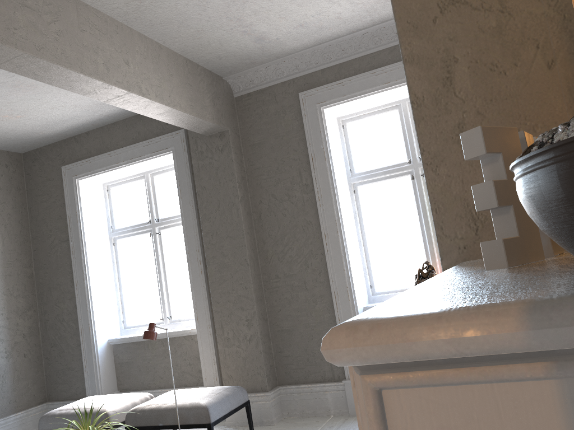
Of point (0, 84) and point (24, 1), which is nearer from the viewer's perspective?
point (24, 1)

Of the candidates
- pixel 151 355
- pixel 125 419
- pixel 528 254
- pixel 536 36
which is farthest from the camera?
pixel 151 355

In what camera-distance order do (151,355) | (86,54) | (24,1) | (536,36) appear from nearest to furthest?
(536,36) → (24,1) → (86,54) → (151,355)

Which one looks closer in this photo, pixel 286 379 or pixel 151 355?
pixel 286 379

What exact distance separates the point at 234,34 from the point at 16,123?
272 centimetres

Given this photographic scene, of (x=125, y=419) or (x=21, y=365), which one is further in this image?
(x=21, y=365)

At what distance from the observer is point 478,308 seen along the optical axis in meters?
0.22

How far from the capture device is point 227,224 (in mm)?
4734

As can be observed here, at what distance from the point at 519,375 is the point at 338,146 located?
4.64m

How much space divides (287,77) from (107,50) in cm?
180

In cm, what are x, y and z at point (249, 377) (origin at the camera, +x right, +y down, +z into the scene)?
(-54, 150, 458)

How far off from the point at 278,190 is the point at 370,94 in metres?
1.23

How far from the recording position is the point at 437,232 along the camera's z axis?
0.88m

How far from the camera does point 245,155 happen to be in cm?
492

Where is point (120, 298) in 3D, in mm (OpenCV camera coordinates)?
(-2256, 998, 5950)

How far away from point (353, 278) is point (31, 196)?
4180 mm

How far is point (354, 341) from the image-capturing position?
0.78 ft

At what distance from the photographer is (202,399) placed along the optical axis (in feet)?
12.6

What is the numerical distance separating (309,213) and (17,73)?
8.38 feet

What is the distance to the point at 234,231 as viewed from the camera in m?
4.70

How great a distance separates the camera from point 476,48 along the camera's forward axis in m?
0.86

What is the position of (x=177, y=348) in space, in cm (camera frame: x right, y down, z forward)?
(-143, 145, 540)

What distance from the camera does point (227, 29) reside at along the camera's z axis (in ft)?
13.0
